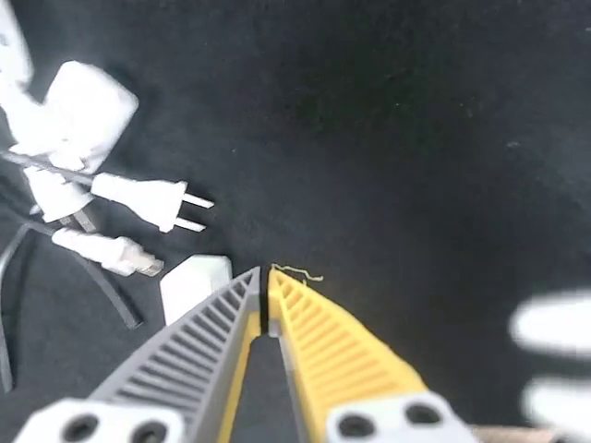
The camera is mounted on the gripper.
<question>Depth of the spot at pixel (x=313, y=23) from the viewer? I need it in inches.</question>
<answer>7.5 in, roughly.</answer>
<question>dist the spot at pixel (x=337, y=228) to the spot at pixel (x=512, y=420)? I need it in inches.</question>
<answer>The distance is about 4.8 in.</answer>
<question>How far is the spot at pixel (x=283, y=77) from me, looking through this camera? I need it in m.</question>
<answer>Close to 0.196 m.</answer>
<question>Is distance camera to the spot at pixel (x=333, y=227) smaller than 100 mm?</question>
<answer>nope</answer>
